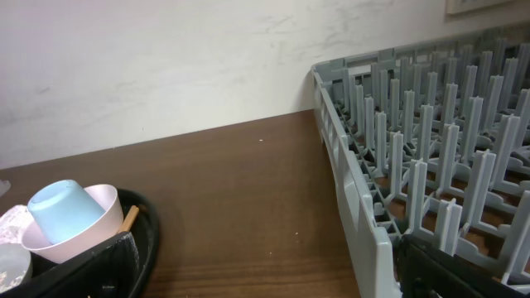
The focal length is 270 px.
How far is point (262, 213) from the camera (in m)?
0.356
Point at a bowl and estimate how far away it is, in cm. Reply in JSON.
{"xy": [60, 252], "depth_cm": 31.7}
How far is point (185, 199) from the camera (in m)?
0.419
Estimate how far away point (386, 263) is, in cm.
17.3
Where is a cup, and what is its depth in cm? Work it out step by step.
Pixel: (65, 210)
Edge pixels: (50, 184), (79, 231)
Apparent span = √((79 − 50)² + (231 − 184)²) = 55 px
True span ≈ 7.1 cm
Depth = focal length × true span / apparent span = 270 × 7.1 / 55 = 34.9 cm
